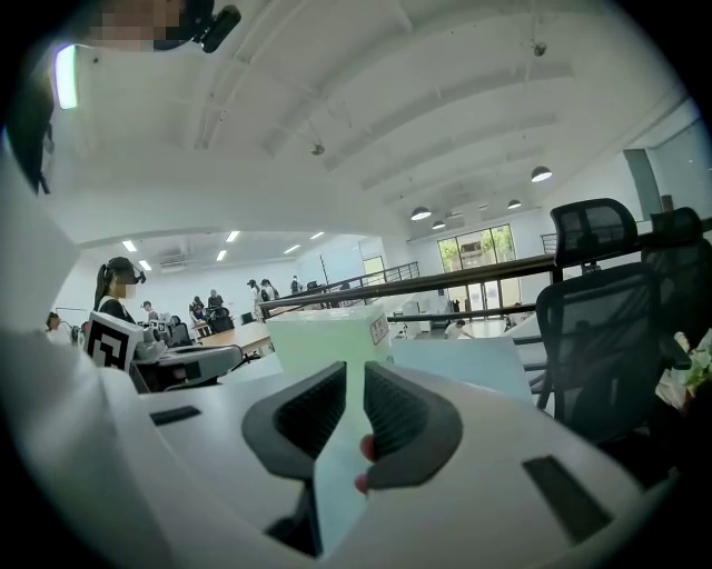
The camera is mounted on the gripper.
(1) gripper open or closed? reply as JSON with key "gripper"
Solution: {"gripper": "open"}
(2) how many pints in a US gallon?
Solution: 8 pints
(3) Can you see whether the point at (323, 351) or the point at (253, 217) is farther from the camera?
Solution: the point at (253, 217)
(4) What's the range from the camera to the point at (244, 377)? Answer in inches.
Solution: 26.5 inches
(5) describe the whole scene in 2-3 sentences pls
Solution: Fisheye view inside a bright, white-walled room with a high curved ceiling and hanging lamps. Dark gripper jaws are in front, with a pale green block-like object just beyond them and black mesh office chairs by a railing on the right. Several people are in the background on the left, one of them near a black-and-white square marker.
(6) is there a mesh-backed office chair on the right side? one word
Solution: Yes
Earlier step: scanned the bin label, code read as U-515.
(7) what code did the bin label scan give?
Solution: U-515
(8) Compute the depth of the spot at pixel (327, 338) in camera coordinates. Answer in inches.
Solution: 9.9 inches
